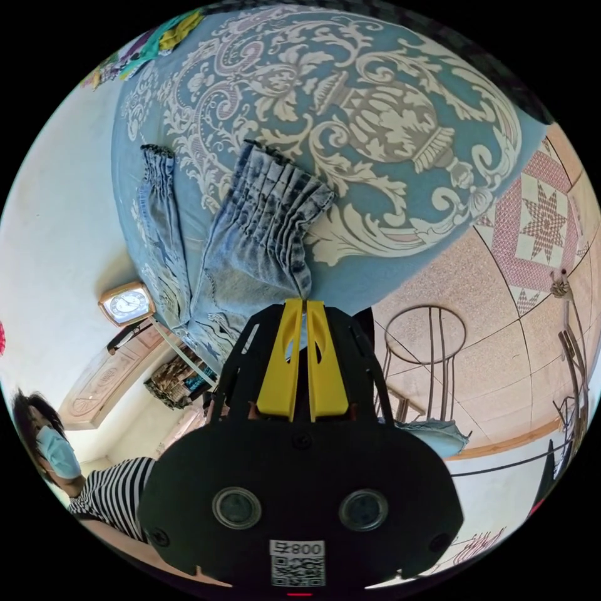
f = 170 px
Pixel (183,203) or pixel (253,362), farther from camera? Pixel (183,203)
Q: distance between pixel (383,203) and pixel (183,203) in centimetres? 33.3 centimetres
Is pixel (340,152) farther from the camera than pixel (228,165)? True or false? False
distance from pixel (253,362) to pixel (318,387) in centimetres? 3.1 centimetres
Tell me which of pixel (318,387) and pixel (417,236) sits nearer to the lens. Pixel (318,387)
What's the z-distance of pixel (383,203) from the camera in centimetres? 12.3 centimetres
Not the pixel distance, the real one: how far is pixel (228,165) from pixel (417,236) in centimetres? 22.8 centimetres
